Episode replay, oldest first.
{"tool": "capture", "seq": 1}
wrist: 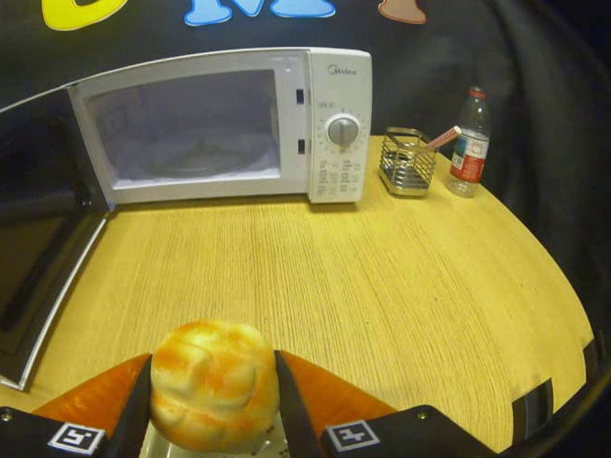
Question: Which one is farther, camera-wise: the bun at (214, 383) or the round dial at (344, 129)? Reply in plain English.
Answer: The round dial is more distant.

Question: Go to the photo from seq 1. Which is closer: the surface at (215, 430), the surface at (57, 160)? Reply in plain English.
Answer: Pretty sure it's the surface at (215, 430).

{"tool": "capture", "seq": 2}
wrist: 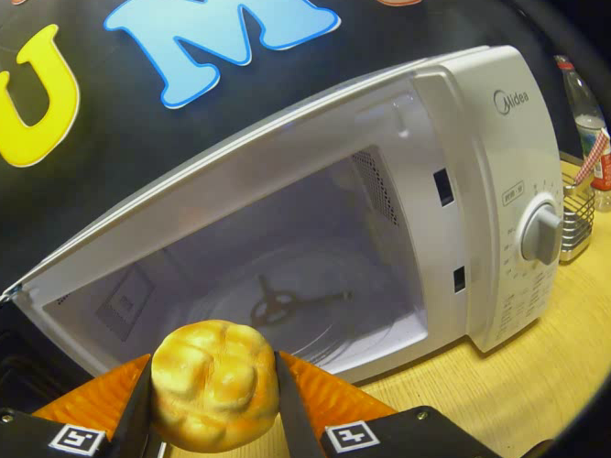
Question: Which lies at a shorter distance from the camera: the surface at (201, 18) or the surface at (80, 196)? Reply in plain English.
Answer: The nearer one is the surface at (201, 18).

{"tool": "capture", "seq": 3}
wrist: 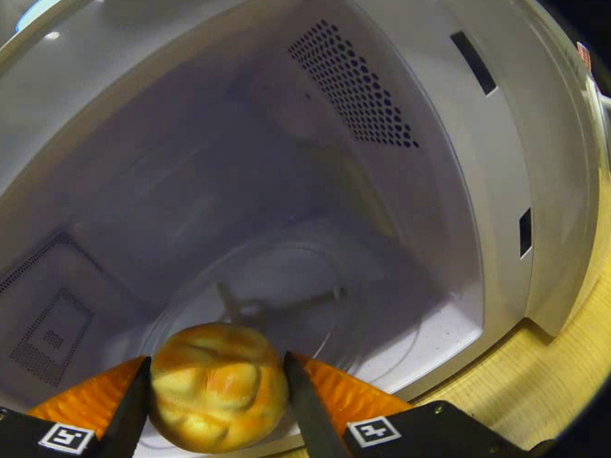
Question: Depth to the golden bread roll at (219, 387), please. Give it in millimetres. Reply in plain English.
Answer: 98 millimeters from the camera.

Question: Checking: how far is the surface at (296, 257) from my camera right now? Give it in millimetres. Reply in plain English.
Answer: Somewhere near 274 millimeters.

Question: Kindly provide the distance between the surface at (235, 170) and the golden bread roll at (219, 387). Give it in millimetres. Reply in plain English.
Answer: 228 millimeters or so.

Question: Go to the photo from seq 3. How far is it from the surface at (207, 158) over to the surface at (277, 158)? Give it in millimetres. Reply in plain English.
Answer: Straight line: 67 millimeters.

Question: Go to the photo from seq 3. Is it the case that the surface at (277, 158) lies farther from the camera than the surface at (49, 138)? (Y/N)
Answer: Y

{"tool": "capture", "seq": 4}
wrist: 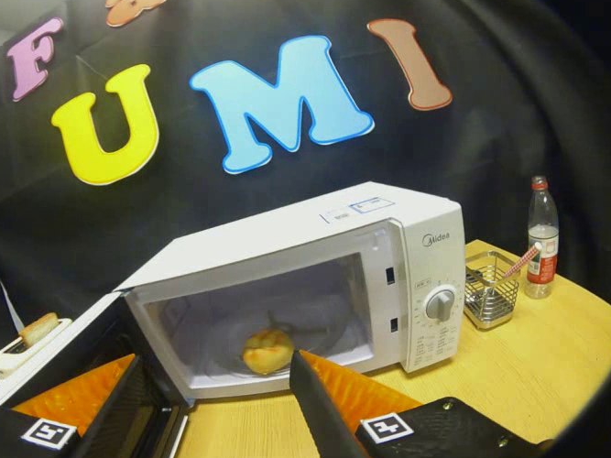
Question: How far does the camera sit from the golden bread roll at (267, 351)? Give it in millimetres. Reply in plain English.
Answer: Looks like 363 millimeters.

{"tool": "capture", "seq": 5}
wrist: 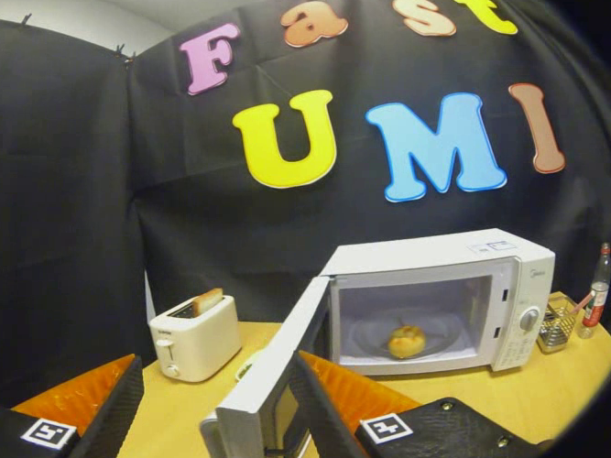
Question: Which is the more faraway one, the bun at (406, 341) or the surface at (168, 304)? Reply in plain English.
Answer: Probably the surface at (168, 304).

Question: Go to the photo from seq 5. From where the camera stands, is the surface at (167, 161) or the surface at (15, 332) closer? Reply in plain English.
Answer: That's the surface at (15, 332).

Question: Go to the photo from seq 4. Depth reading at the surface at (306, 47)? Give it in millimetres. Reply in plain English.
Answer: Maybe 580 millimeters.

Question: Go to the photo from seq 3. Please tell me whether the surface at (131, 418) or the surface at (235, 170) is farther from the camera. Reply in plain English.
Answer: I think the surface at (235, 170).

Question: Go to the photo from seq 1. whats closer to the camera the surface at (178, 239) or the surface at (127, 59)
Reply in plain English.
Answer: The nearer one is the surface at (178, 239).

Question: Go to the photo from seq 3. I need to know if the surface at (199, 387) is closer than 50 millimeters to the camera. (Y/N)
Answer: N

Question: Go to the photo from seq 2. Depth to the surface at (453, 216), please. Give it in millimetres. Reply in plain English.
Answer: It's roughly 167 millimeters from the lens.

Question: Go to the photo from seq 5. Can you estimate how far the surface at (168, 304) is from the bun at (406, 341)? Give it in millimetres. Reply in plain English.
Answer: It's about 790 millimeters.

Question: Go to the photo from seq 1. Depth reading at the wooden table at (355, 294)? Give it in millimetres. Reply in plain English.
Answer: The camera is 302 millimeters from the wooden table at (355, 294).

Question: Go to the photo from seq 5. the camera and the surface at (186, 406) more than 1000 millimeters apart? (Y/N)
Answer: N

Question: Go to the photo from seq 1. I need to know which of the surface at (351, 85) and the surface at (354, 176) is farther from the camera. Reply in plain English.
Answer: Probably the surface at (354, 176).

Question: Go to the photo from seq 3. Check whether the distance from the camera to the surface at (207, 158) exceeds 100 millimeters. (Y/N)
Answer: Y

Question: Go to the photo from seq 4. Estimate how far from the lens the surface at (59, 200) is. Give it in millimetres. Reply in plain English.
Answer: 570 millimeters from the camera.

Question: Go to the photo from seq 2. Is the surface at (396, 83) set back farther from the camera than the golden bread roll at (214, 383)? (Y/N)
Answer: Y

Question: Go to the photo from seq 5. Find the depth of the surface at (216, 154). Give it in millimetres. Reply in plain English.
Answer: 872 millimeters from the camera.

